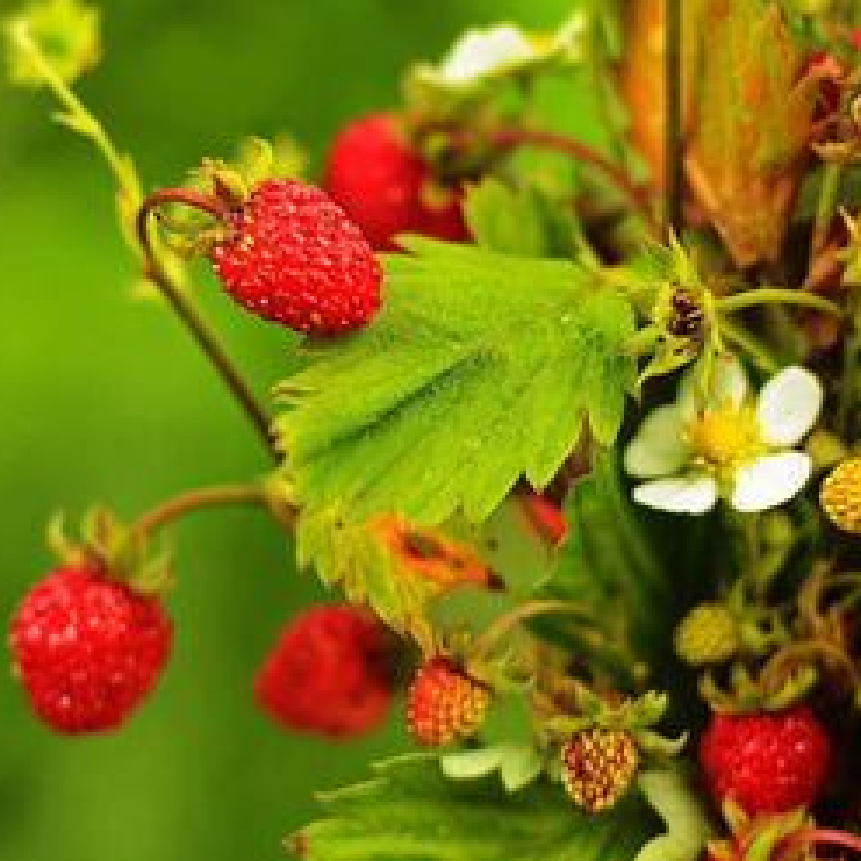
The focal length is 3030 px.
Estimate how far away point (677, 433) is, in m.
0.24
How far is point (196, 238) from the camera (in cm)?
22.9
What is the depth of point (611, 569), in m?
0.24
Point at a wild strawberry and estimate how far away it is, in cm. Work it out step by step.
Location: (298, 259)
Edge pixels: (228, 214), (374, 311)
Size in pixels = sqrt((374 - 228)^2 + (311 - 214)^2) = 175 px
Actual size: about 1.3 cm
Distance from the camera = focal length * actual size / size in pixels = 3030 * 1.3 / 175 = 22.5 cm
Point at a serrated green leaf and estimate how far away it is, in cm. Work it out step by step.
Location: (458, 385)
Edge pixels: (287, 468), (625, 301)
Size in pixels = sqrt((625 - 287)^2 + (468 - 301)^2) = 377 px
Actual size: about 2.9 cm
Distance from the camera = focal length * actual size / size in pixels = 3030 * 2.9 / 377 = 23.3 cm
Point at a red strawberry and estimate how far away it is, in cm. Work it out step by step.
Location: (85, 650)
Edge pixels: (85, 730), (88, 569)
Size in pixels = sqrt((88 - 85)^2 + (730 - 569)^2) = 161 px
Actual size: about 1.3 cm
Distance from the camera = focal length * actual size / size in pixels = 3030 * 1.3 / 161 = 24.5 cm
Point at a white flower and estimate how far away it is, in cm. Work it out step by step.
Location: (726, 444)
Edge pixels: (632, 475), (817, 406)
Size in pixels = sqrt((817 - 632)^2 + (475 - 406)^2) = 197 px
Actual size: about 1.5 cm
Distance from the camera = focal length * actual size / size in pixels = 3030 * 1.5 / 197 = 23.1 cm
